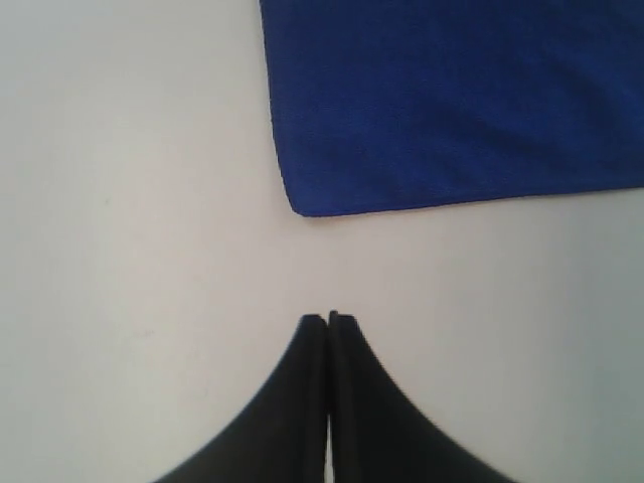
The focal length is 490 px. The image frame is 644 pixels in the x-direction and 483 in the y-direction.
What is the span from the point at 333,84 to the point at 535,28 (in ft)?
0.426

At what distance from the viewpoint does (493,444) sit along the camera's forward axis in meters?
0.316

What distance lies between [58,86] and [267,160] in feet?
0.446

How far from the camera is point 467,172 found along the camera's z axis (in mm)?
310

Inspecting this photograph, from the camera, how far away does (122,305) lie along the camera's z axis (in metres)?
0.311

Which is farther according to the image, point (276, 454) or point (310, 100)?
point (310, 100)

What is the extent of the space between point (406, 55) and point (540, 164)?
10.9cm

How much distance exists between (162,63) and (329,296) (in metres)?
0.180

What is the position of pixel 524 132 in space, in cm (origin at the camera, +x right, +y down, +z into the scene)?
(12.7, -5.4, 31.0)

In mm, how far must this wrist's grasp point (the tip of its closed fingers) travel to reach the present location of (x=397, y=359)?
210

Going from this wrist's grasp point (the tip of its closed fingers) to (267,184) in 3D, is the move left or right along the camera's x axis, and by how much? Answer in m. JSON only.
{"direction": "left", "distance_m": 0.035}

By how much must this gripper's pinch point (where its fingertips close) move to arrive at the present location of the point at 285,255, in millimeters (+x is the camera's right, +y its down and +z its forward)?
(-24, -9, 194)

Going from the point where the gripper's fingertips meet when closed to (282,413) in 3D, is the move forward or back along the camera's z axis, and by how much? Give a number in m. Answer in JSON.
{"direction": "back", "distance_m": 0.044}

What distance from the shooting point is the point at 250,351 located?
31.2cm

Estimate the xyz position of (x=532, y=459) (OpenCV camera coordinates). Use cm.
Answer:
(13.5, 15.2, 31.7)

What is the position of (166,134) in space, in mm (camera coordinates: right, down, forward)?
(-96, -53, 312)

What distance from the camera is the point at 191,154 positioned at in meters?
0.312

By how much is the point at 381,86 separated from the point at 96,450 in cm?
28.7

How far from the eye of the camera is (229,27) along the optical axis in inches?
12.33

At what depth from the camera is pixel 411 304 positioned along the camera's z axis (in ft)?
1.038

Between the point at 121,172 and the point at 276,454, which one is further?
the point at 121,172

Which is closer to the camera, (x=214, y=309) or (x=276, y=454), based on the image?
(x=276, y=454)

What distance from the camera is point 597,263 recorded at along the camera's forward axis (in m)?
0.319

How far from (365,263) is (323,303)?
3.7 cm

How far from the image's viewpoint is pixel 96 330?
31.0 centimetres
